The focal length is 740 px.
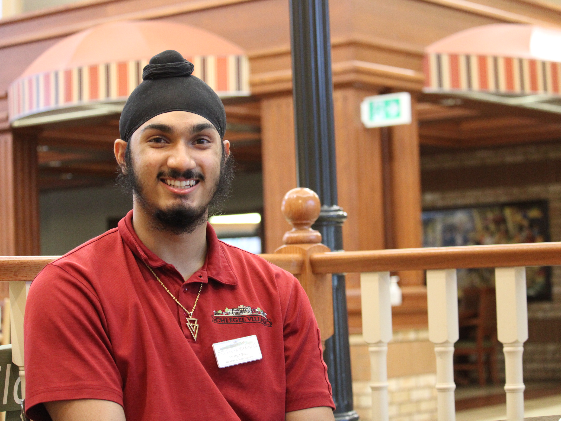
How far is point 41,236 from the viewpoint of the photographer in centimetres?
1205

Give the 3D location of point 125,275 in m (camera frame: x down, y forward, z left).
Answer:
(0.12, 1.40, 0.29)

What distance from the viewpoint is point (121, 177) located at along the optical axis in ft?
5.22

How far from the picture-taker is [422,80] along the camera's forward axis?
5.79 meters

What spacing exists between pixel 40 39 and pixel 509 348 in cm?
561

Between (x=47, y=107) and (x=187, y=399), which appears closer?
(x=187, y=399)

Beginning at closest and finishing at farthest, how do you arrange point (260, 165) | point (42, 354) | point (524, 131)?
point (42, 354)
point (524, 131)
point (260, 165)

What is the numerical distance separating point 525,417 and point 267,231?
3.92 m

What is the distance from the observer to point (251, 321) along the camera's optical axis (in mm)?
1482

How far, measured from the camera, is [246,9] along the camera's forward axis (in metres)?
5.77

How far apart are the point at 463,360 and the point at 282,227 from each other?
12.7ft

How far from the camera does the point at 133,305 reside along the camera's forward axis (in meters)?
1.37

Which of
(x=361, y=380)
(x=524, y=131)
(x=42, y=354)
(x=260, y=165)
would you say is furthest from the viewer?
(x=260, y=165)

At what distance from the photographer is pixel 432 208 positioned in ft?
30.6

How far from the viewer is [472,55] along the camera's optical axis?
5.79m

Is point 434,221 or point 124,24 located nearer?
point 124,24

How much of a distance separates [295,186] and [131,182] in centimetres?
411

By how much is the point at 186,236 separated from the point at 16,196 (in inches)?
225

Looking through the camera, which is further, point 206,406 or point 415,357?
point 415,357

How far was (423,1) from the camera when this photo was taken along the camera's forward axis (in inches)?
230

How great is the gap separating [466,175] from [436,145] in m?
0.71

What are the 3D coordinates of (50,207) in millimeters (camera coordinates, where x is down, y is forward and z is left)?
(-48, 12091, 3765)

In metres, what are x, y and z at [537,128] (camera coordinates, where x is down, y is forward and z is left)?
(-0.91, 8.26, -2.85)
